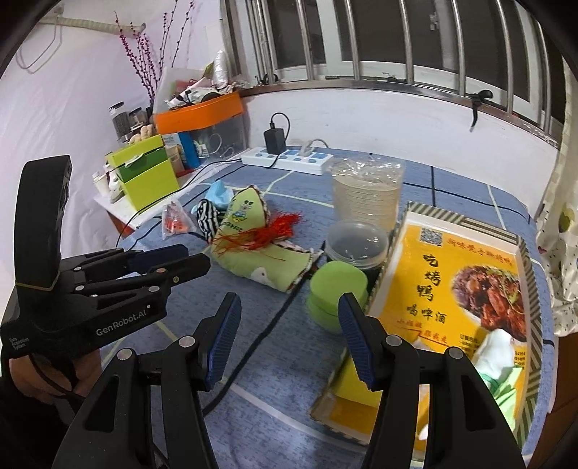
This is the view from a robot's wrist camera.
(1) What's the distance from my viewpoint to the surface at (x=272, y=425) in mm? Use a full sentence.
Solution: The range from the camera to the surface at (x=272, y=425) is 146mm.
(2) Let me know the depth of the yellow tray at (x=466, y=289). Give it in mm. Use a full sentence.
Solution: The yellow tray at (x=466, y=289) sits 207mm from the camera.
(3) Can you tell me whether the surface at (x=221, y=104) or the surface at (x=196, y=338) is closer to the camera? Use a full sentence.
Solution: In the comparison between the surface at (x=221, y=104) and the surface at (x=196, y=338), the closer to the camera is the surface at (x=196, y=338).
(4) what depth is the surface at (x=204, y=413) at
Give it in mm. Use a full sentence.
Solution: Measured from the camera, the surface at (x=204, y=413) is 153mm away.
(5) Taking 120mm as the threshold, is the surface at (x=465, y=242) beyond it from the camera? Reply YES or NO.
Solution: YES
